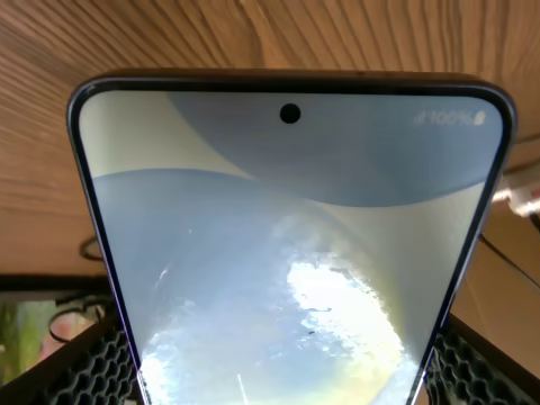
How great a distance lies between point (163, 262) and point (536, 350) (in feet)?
3.407

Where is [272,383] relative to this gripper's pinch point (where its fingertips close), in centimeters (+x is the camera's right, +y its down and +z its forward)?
(0.2, 1.5, 0.3)

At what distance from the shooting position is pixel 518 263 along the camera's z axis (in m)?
0.881

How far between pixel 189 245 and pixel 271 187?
0.87 inches

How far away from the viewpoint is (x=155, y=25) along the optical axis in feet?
0.432

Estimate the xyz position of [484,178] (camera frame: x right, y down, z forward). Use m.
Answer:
(0.040, -0.005, 0.068)

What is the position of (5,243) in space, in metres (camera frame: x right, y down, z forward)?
(-0.220, 0.034, 0.301)

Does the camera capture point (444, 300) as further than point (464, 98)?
Yes

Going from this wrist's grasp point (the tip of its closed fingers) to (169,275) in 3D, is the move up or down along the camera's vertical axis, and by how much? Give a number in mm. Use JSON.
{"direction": "up", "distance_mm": 18}

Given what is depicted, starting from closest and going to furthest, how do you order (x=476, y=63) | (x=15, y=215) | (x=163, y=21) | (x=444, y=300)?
(x=444, y=300)
(x=163, y=21)
(x=476, y=63)
(x=15, y=215)

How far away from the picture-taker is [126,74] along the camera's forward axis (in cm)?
6.1

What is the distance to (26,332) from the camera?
4.457ft

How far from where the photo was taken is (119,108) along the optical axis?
0.205 ft

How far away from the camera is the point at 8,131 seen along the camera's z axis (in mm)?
168

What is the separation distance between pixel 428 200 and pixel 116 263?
0.066m

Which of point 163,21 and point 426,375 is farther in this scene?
point 163,21

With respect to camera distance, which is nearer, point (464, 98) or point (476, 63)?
point (464, 98)

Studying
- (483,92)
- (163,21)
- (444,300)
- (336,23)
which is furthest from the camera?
(336,23)

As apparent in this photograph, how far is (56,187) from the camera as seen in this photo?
230 mm

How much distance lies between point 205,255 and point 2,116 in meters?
0.138

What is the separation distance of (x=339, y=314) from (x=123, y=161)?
2.29 inches

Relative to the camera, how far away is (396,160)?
0.221ft

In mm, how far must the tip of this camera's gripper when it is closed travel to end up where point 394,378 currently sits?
36

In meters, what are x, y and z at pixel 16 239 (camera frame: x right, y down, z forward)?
(-0.208, 0.030, 0.296)

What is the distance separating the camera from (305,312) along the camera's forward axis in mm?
86

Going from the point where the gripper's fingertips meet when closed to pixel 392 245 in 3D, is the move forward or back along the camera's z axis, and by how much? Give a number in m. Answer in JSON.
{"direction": "back", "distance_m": 0.019}

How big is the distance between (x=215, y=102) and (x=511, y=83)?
0.260m
